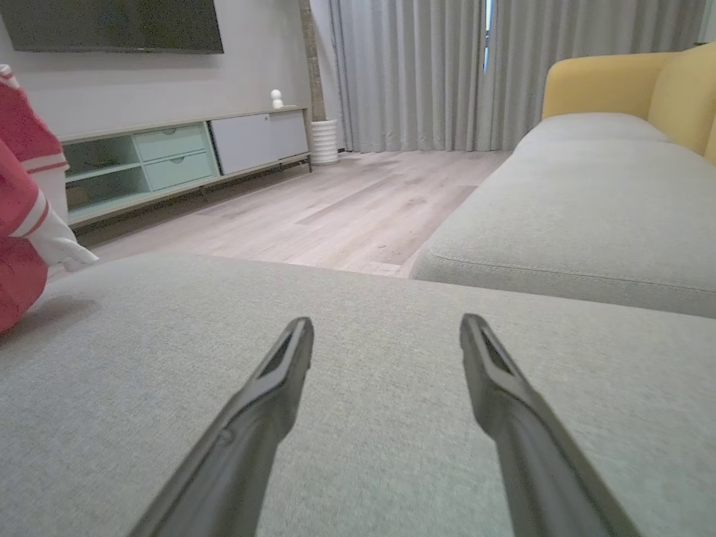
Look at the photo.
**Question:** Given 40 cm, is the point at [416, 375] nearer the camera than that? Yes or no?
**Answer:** Yes

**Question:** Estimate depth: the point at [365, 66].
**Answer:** It's about 365.4 cm away.

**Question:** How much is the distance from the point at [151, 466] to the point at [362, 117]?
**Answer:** Looks like 400.9 cm.

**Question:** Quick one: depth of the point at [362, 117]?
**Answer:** Looks like 385.3 cm.

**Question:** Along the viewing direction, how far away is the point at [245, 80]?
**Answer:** Estimated at 288.5 cm.

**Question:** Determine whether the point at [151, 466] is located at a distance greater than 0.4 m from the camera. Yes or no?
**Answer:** No

